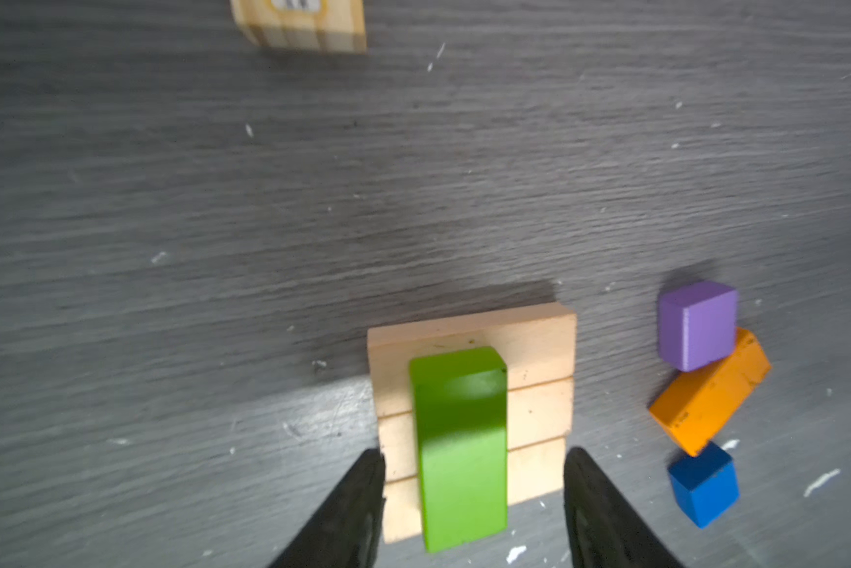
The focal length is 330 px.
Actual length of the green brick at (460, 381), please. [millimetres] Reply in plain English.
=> End to end, the green brick at (460, 381) spans about 62 millimetres.
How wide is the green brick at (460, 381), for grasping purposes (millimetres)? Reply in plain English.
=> Side to side, the width of the green brick at (460, 381) is about 29 millimetres.
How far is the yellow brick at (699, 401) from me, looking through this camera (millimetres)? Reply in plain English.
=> The z-distance from the camera to the yellow brick at (699, 401) is 151 millimetres.
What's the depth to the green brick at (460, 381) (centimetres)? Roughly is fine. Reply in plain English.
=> The camera sees the green brick at (460, 381) at a depth of 10 centimetres.
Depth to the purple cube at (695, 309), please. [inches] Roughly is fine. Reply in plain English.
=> The camera sees the purple cube at (695, 309) at a depth of 5 inches.
